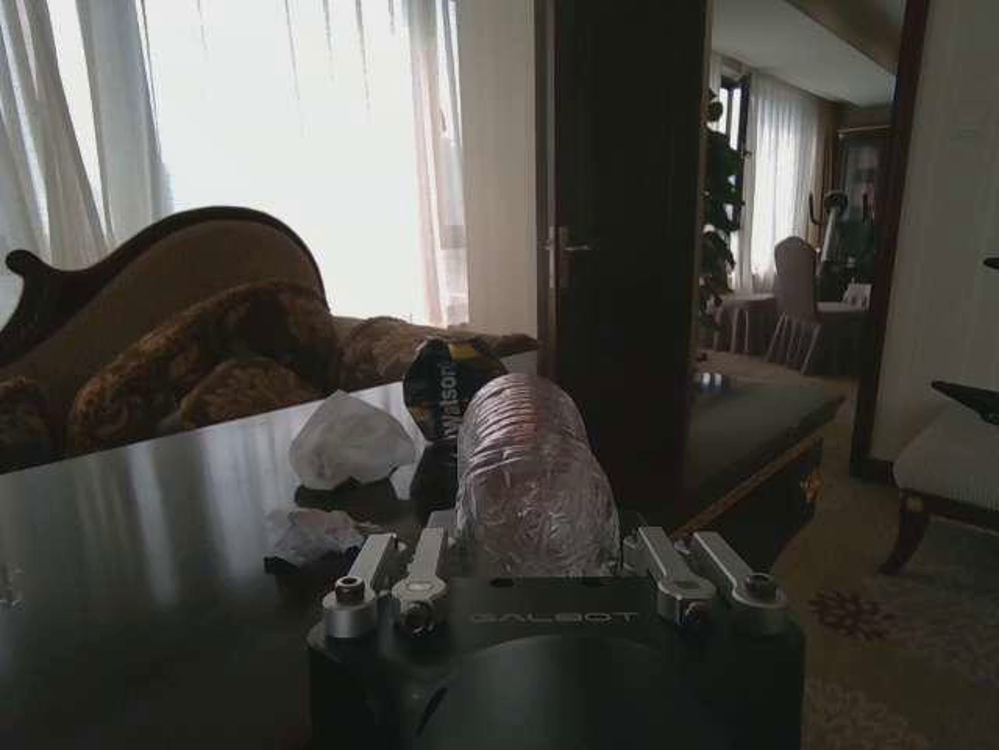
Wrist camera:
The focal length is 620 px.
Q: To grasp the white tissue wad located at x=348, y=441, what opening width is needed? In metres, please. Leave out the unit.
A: 0.084
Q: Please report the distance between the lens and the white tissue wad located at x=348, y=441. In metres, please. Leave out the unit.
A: 0.484
